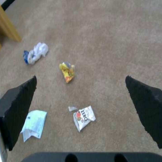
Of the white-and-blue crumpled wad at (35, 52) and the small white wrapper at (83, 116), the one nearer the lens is the small white wrapper.
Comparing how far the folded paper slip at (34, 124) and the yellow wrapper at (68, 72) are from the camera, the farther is the yellow wrapper.
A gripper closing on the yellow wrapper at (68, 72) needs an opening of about 6.0 cm.
